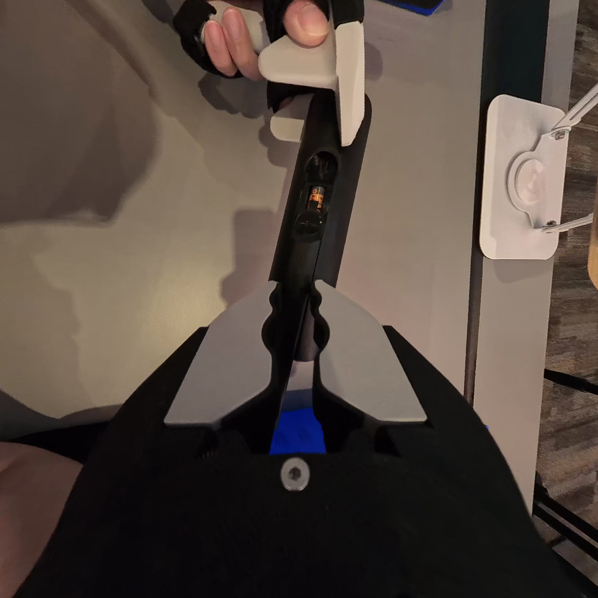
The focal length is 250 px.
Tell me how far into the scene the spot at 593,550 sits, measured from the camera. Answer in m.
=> Around 1.138 metres.
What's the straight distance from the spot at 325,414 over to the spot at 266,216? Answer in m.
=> Around 0.246 metres.
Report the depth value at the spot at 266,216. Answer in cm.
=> Around 28.0 centimetres.
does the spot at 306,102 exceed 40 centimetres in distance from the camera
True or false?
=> False.
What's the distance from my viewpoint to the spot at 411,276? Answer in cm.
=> Around 34.2 centimetres.
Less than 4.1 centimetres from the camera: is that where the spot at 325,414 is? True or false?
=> False.
